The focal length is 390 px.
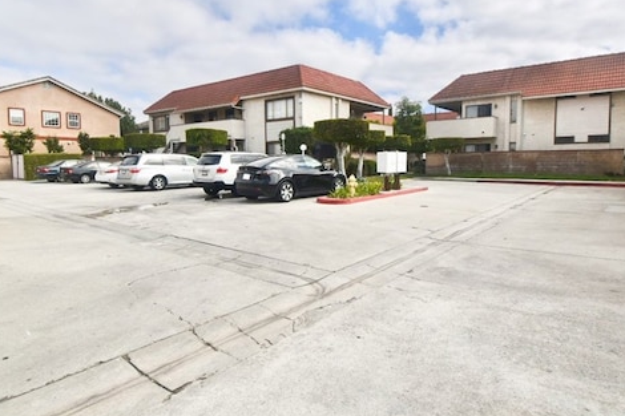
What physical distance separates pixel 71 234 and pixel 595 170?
27.0 m

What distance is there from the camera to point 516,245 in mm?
6880

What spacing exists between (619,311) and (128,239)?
7527 millimetres

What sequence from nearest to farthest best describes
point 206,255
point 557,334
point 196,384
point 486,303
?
point 196,384
point 557,334
point 486,303
point 206,255

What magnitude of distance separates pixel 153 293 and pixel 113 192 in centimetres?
1512

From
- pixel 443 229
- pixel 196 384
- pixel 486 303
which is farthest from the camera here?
pixel 443 229

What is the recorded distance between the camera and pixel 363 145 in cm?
1810

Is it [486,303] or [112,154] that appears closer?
[486,303]

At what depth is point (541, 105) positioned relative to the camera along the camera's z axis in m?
27.7

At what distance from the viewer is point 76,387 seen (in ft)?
9.50

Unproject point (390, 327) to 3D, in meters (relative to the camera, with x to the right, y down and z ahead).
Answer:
(0.72, 1.09, 3.68)

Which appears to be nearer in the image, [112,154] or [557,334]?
[557,334]

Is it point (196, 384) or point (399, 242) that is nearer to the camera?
point (196, 384)

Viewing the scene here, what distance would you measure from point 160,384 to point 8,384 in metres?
1.07

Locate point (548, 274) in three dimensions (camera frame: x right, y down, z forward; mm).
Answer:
(3080, 856, 5133)

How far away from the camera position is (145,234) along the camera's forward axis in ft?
26.6

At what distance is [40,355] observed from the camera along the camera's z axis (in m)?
3.32

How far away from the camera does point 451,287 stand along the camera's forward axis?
4.73 m

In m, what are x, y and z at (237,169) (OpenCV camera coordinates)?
(-2.61, -1.38, 13.79)

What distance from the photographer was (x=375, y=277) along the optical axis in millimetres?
5198

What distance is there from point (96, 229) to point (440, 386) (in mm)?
8308

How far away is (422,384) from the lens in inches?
109

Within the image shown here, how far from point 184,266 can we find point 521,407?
14.8 feet
